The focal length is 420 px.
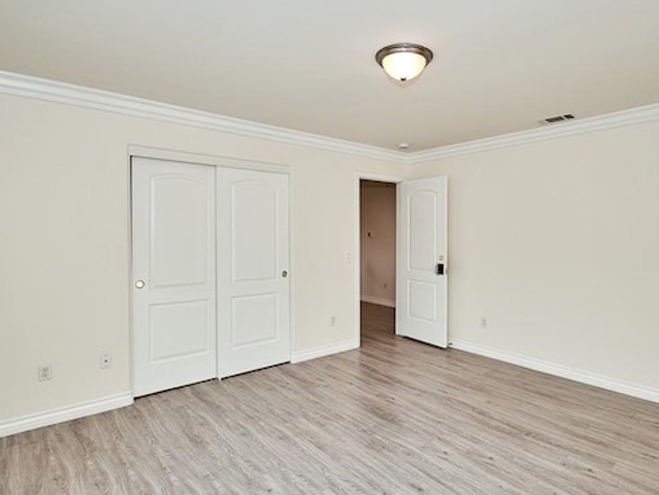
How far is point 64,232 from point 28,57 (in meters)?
1.19

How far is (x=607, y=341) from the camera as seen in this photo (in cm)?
361

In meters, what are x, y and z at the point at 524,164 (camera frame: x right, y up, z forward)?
(2.04, 0.87, 4.22)

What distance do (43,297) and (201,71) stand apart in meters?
1.96

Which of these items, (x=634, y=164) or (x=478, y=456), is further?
(x=634, y=164)

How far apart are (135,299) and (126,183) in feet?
3.14

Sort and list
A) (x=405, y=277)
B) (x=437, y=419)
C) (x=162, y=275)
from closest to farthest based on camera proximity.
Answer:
(x=437, y=419)
(x=162, y=275)
(x=405, y=277)

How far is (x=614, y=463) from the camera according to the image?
2.45 m

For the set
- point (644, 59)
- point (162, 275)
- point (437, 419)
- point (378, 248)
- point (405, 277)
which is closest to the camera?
point (644, 59)

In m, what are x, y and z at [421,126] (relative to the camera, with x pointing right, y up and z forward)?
(0.91, 1.17, 4.03)

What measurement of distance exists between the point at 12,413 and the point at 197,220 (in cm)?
189

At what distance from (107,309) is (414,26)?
3.01 metres

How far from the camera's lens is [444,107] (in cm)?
341

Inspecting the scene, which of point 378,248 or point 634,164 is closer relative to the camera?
point 634,164

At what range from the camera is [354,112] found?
3.62 m

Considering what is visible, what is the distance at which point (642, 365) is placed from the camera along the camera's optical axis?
11.1 ft

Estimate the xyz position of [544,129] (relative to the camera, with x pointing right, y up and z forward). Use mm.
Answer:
(2120, 1158, 3957)

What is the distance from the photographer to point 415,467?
252 cm

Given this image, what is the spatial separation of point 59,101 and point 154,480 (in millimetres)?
2668

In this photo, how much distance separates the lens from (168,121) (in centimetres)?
369

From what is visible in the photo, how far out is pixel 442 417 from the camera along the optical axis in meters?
3.15

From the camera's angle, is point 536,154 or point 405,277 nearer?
point 536,154

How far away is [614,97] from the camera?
10.0ft
